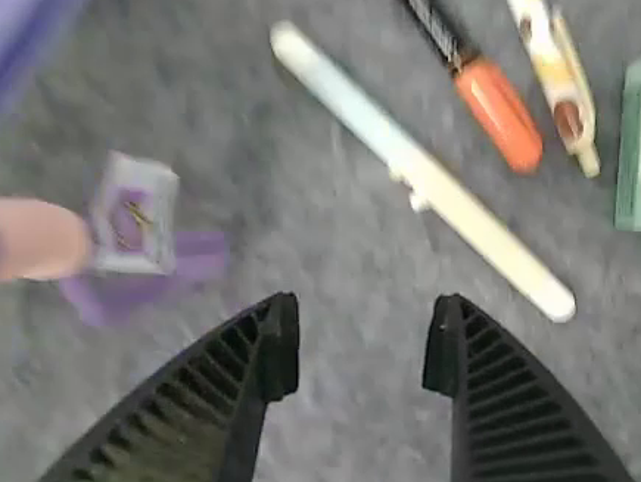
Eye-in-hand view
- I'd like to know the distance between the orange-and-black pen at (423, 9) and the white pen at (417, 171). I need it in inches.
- 2.3 inches
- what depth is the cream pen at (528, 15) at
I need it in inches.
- 8.9 inches
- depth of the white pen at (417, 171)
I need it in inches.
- 9.0 inches
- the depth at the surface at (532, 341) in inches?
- 9.4 inches
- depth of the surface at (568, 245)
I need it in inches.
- 9.3 inches
